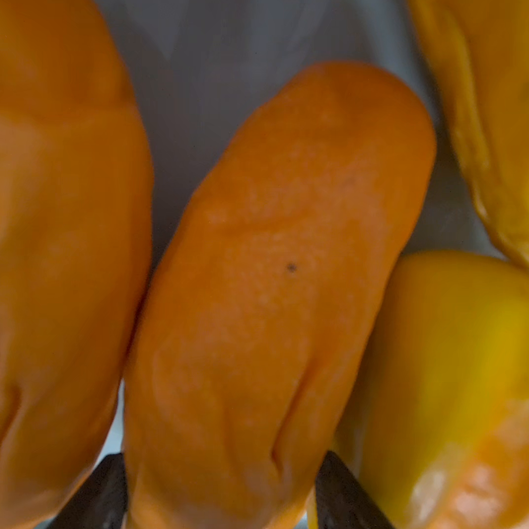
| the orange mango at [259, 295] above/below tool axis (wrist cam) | 6.0 cm up |
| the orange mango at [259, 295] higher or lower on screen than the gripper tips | higher |
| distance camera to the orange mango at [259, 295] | 5.8 cm |
